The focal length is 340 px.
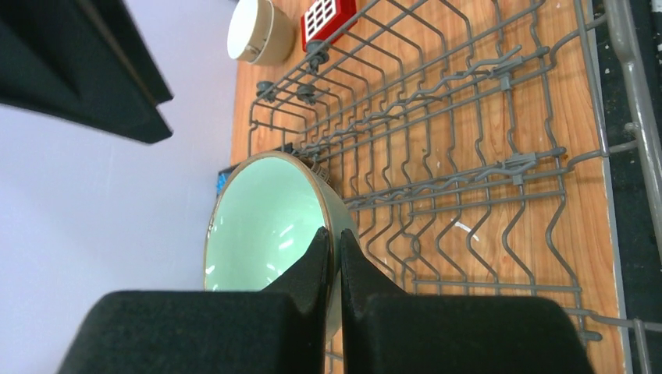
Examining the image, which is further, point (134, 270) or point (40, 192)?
point (134, 270)

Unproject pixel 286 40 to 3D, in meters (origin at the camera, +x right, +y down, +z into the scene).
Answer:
(-0.089, -0.264, 0.589)

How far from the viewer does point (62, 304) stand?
0.579 metres

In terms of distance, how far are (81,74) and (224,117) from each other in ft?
2.318

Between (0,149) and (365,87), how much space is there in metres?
0.601

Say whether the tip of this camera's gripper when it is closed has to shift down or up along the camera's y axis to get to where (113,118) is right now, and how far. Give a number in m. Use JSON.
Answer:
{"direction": "up", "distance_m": 0.049}

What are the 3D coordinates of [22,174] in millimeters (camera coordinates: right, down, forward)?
(-531, -26, 562)

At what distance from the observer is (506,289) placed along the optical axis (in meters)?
0.279

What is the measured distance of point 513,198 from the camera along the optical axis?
0.919ft

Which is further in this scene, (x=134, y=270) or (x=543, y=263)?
(x=134, y=270)

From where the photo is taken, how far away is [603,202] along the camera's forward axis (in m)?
0.235

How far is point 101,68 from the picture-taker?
131mm

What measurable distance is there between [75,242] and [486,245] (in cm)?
67.6

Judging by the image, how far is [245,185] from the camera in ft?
0.697

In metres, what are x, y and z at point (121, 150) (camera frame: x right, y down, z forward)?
(-0.426, -0.079, 0.660)

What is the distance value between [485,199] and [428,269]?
91 mm

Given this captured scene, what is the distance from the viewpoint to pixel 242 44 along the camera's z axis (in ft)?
1.873

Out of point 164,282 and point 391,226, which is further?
point 164,282

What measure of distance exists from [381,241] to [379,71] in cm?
20.9

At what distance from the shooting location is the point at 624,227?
227 mm

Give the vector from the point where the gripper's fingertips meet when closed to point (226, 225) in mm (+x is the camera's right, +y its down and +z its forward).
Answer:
(-72, 5, 74)

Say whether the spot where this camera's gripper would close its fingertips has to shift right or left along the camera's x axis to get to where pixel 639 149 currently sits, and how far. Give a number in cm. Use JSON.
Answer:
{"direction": "right", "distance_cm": 14.6}

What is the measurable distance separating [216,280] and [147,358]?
20.1 centimetres

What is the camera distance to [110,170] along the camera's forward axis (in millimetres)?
644

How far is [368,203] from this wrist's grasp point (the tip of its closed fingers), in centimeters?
27.0

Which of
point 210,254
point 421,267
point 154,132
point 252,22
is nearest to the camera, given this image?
point 154,132

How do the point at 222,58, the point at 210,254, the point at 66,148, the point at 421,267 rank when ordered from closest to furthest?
the point at 210,254
the point at 421,267
the point at 66,148
the point at 222,58
